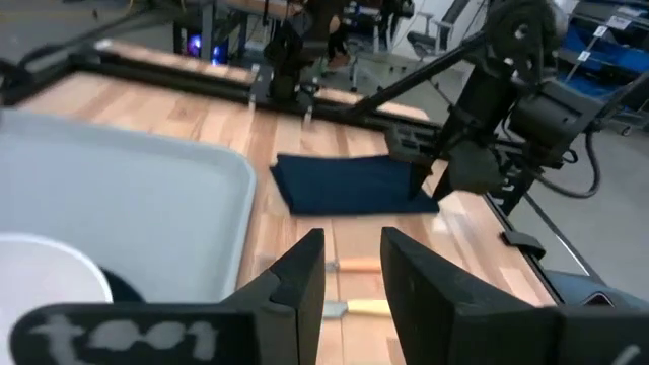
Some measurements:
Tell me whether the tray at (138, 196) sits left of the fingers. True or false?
True

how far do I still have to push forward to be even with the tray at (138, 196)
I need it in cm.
Close to 24.5 cm.

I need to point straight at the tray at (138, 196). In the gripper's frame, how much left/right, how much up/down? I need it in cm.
You'd move 22.4 cm to the left and 8.1 cm down.

